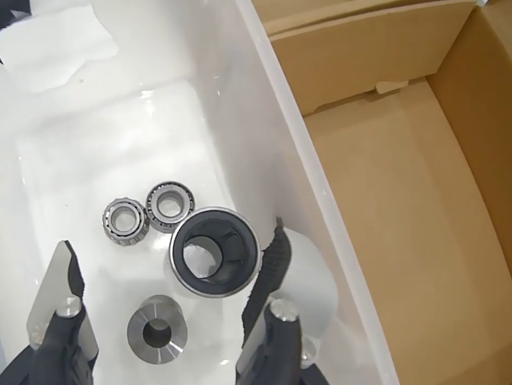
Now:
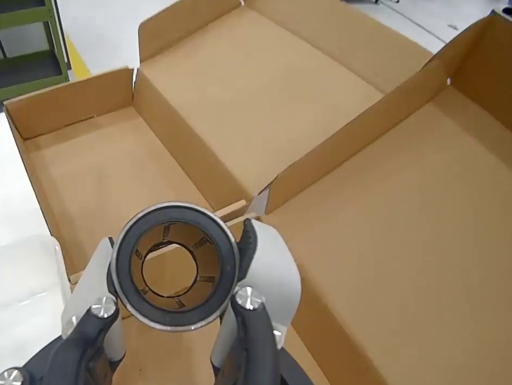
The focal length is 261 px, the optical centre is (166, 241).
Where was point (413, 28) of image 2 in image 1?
out of view
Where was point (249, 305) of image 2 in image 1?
moved
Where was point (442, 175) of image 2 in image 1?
out of view
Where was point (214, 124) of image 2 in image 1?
out of view
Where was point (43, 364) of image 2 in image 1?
on the gripper
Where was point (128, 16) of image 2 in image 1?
out of view
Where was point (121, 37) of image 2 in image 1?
out of view
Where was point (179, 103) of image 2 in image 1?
out of view
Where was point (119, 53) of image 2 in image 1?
out of view
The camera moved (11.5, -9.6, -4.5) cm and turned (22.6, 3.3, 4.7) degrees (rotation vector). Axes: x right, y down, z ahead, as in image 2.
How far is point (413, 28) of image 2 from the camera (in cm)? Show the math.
In image 1: out of view, so can't triangulate
Depth by eye ≈ 224.4 cm
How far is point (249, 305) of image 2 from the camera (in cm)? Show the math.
In image 1: it moved, so can't triangulate
Depth by eye ≈ 8.3 cm
